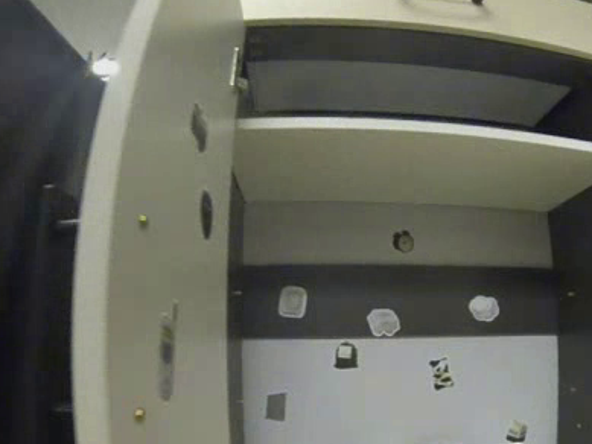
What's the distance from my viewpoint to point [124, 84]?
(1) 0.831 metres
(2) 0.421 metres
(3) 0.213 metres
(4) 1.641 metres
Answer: 3
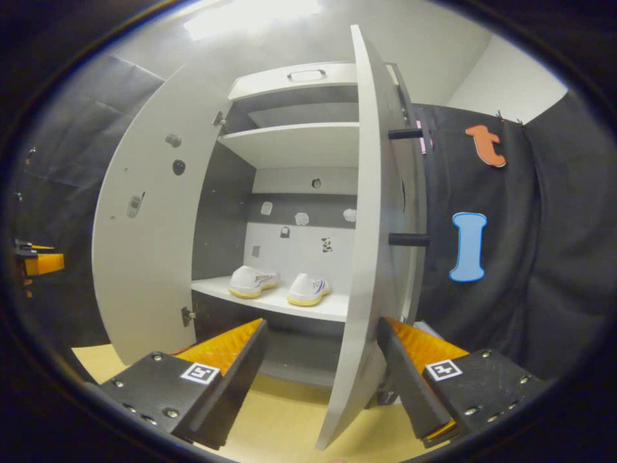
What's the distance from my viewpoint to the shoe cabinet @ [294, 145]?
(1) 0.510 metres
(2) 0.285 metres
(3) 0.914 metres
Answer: 1
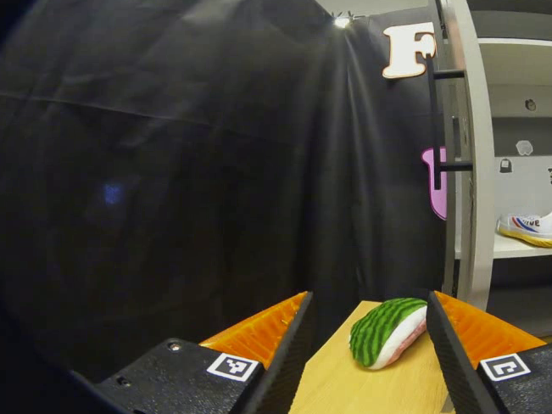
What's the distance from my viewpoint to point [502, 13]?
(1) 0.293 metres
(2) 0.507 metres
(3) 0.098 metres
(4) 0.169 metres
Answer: 1
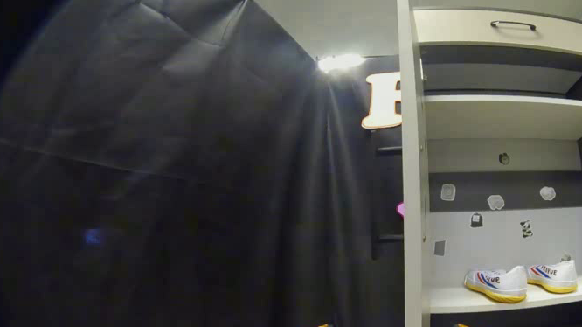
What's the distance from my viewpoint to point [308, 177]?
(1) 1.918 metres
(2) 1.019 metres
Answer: 2
